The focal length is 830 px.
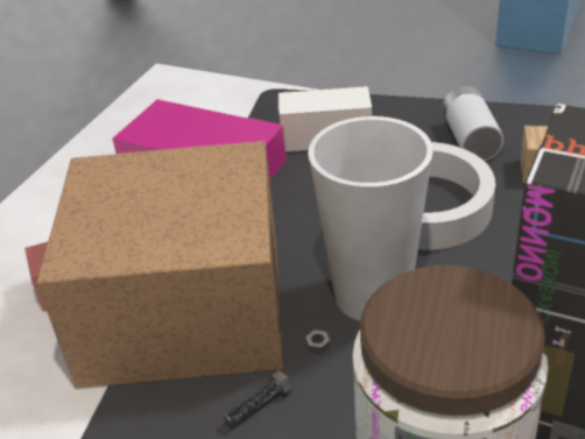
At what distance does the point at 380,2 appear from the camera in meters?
2.642

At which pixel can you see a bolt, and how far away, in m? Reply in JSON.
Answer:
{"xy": [259, 397], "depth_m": 0.467}

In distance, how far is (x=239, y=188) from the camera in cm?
49.3

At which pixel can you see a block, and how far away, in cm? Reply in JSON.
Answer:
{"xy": [318, 112], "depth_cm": 65.2}

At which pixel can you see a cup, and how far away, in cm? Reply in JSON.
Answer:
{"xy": [369, 212], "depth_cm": 45.3}

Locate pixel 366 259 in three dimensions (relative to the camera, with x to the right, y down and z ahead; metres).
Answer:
(0.043, 0.023, 0.479)

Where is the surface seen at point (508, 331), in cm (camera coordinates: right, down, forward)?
(9.0, 4.7, 34.3)

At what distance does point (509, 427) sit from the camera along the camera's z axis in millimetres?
335

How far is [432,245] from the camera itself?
56.5 centimetres

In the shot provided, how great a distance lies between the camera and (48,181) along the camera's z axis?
667 mm

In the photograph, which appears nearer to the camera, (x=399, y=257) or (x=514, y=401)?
(x=514, y=401)

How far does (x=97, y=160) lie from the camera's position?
52.7 centimetres

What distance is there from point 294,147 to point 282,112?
1.29 inches

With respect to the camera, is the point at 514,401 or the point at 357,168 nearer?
the point at 514,401

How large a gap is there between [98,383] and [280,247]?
0.519ft

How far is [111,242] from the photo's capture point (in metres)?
0.461

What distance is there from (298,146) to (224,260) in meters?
0.246

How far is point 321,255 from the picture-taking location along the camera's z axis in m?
0.571
